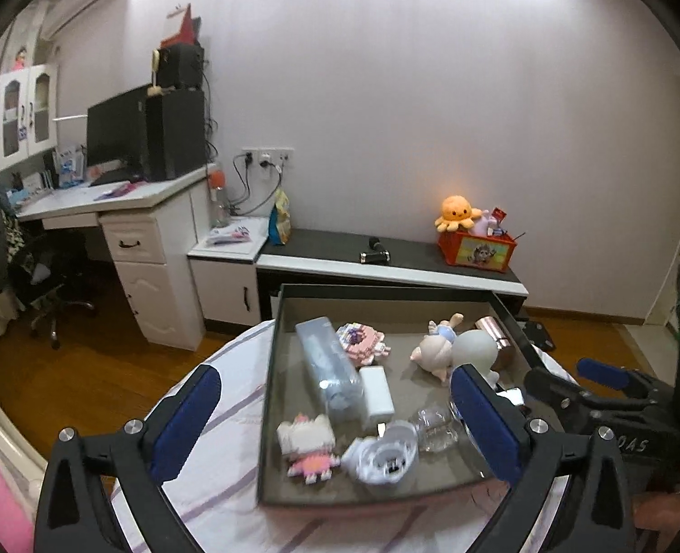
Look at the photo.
What is the Euclidean distance between the white round-headed figurine near <476, 350> and the small doll near <435, 350>?
=> 1.7in.
Judging from the image, how far is the low dark bench near <332, 248> from the pink block toy near <308, 443>?
=> 40.7in.
Estimate the camera's range to the small doll near <435, 350>.
=> 10.6in.
How far back from the lens is the white round-headed figurine near <476, 350>?
=> 9.5in.
